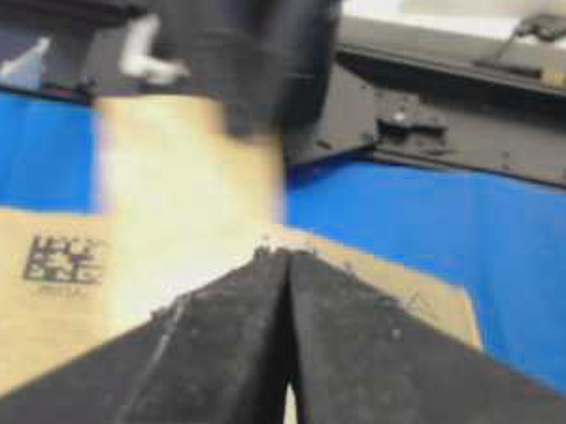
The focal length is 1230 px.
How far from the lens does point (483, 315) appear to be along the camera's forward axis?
69.5 centimetres

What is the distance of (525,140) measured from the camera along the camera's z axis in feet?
2.984

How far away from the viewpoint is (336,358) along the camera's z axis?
0.098 metres

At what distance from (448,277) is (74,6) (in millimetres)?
396

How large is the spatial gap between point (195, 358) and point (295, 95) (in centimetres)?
70.1

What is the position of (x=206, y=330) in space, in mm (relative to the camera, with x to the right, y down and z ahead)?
(-7, 11, 111)

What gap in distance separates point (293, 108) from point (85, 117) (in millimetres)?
136

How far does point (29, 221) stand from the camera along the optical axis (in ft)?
1.611

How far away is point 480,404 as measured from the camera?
0.083 meters

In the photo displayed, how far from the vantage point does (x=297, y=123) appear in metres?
0.812

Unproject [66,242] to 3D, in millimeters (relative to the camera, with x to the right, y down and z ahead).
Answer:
(-85, 12, 483)

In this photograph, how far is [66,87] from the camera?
84.0cm

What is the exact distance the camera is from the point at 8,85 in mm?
820

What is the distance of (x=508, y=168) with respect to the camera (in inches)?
33.97

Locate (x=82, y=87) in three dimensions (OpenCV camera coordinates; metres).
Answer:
(-0.134, -0.083, 0.821)

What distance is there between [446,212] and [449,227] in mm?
18
